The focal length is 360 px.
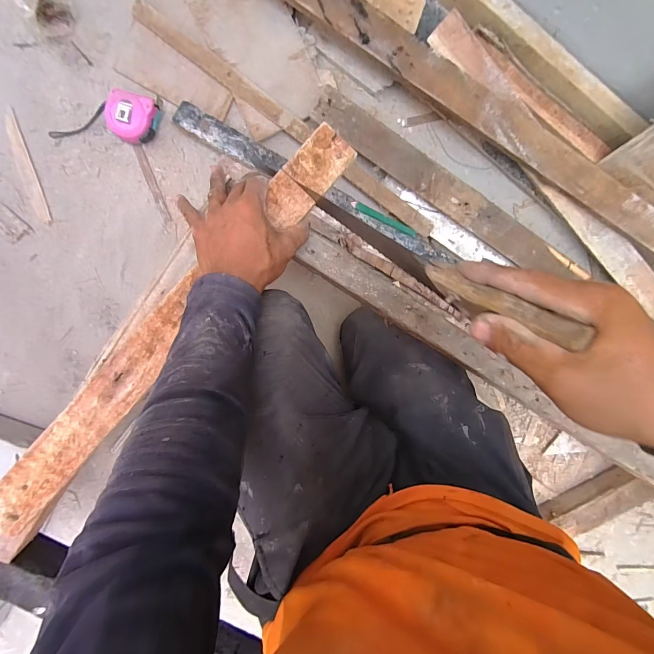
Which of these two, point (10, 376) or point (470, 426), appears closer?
point (470, 426)

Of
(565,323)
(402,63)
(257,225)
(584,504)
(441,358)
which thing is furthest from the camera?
(584,504)

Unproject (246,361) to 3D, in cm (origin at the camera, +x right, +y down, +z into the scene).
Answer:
(-7.5, 3.2, 34.0)

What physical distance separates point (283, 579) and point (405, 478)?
0.580ft

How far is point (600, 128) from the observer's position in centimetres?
69.5

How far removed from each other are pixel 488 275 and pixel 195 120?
23.14 inches

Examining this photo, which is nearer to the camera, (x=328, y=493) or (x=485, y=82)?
(x=328, y=493)

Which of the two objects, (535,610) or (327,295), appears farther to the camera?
(327,295)

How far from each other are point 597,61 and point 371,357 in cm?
65.6

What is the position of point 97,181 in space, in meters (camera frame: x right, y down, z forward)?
(-0.406, -0.257, 0.641)

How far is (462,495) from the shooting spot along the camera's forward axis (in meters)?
0.413

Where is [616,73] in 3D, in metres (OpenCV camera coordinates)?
(0.505, -0.443, 0.631)

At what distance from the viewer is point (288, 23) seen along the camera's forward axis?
0.640 meters

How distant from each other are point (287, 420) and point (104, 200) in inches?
21.64

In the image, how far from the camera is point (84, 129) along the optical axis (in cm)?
63.2

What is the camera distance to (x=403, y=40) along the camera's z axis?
588 mm

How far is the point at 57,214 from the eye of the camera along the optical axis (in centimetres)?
63.6

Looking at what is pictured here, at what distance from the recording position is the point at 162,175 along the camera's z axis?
65.6 cm

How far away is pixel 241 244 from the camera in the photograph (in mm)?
371

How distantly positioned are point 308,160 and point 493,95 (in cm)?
40.5

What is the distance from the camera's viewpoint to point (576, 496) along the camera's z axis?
0.774 metres

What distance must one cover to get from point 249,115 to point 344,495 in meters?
0.637

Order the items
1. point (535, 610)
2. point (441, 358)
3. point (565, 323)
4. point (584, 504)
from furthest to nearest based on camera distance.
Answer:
point (584, 504)
point (441, 358)
point (565, 323)
point (535, 610)
